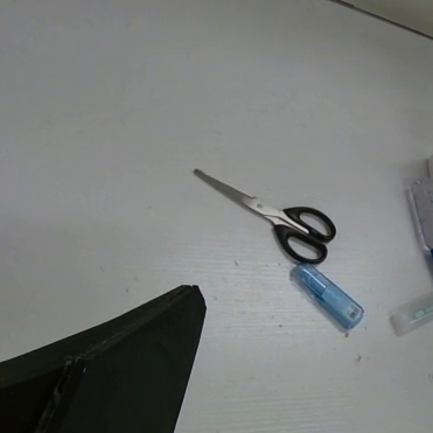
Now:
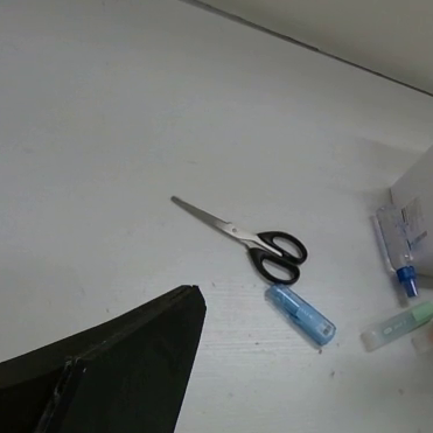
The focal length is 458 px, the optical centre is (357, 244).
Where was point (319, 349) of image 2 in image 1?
[345, 332]
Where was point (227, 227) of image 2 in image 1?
[251, 202]
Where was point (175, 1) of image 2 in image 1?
out of view
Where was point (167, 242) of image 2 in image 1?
[189, 218]
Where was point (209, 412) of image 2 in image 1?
[229, 396]
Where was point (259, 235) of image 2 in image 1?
[285, 211]
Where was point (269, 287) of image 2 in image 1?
[294, 267]
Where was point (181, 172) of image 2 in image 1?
[204, 143]
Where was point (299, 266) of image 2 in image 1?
[327, 244]
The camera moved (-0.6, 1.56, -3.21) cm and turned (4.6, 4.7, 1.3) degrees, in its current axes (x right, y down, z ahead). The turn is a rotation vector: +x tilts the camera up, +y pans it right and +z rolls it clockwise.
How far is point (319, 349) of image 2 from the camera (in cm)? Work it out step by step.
Match in image 1: (345, 332)
Lens distortion: small
Without the rotation = (345, 332) rotated by (-4.6, -4.7, -1.3) degrees = (309, 372)
Parallax in y = 372 - 349 = 23 px
Pixels from centre = 372 - 244 = 128 px
Depth = (focal length * move down - pixels from centre * move ahead) / parallax = (458 * 1.56 - 128 * (-3.21)) / 23 = (714.48 - (-410.88)) / 23 = 1125.36 / 23 = 48.9 cm
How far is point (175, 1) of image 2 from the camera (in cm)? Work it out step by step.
Match in image 1: out of view, so can't triangulate
Depth ≈ 61.0 cm
